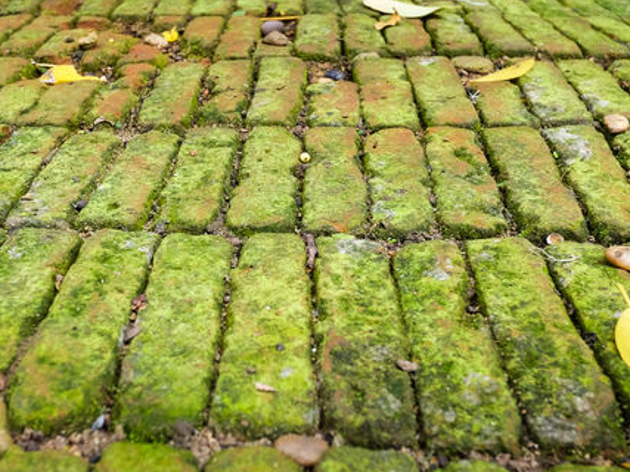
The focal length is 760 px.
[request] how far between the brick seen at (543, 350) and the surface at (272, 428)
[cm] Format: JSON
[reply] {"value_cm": 18.5}
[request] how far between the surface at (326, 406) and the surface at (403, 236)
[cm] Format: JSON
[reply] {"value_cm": 18.5}
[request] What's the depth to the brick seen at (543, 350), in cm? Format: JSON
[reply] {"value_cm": 49.0}
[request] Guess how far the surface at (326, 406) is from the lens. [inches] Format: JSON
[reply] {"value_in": 18.1}
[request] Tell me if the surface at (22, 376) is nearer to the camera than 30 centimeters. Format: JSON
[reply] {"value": false}
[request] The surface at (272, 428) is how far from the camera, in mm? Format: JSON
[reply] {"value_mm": 450}
